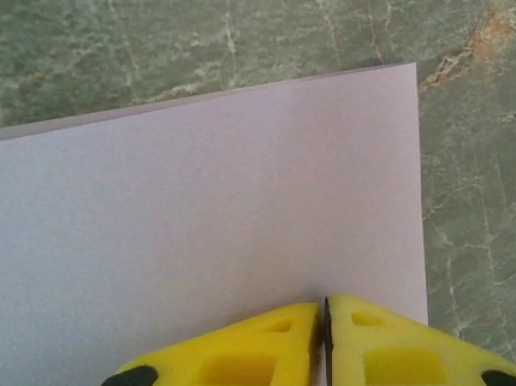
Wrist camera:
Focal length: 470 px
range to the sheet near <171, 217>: 7.5 cm.
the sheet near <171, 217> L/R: Left.
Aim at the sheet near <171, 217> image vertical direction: Up.
